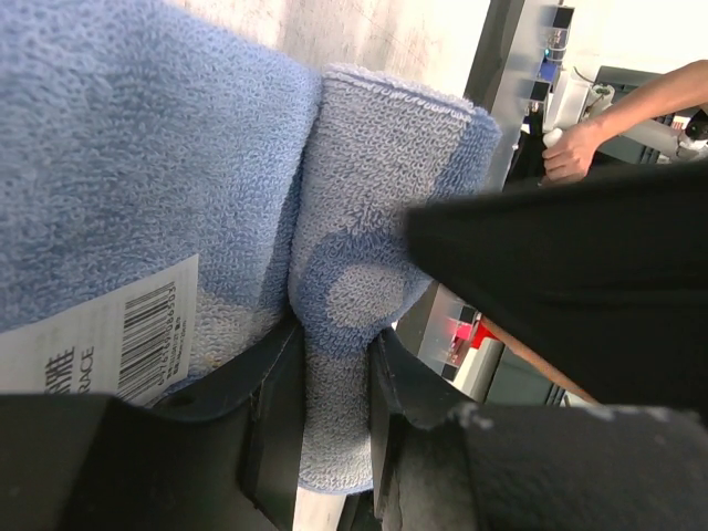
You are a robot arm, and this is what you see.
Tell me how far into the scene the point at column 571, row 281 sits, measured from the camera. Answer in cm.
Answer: I'd estimate 9.0cm.
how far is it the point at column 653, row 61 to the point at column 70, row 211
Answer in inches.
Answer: approx 97.6in
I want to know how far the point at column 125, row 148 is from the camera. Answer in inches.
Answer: Roughly 2.7in.
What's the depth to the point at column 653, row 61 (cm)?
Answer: It's roughly 190.7cm from the lens.
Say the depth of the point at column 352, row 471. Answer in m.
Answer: The point at column 352, row 471 sits about 0.132m away.
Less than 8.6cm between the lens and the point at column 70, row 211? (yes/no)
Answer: Yes.
